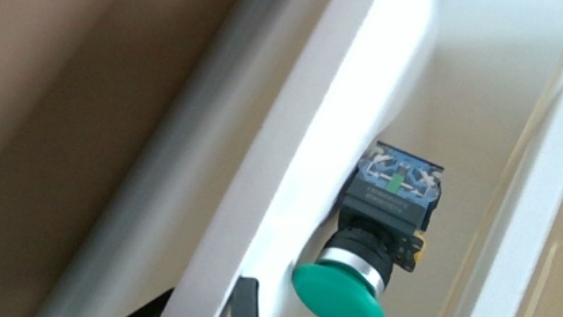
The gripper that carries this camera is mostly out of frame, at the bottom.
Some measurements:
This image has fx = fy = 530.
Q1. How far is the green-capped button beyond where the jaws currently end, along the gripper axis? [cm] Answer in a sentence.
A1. Counting only the direction the gripper points, the green-capped button is ahead of the jaw tips by 3.9 centimeters.

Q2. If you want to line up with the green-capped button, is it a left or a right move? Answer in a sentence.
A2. To line up with the green-capped button, the gripper must shift right.

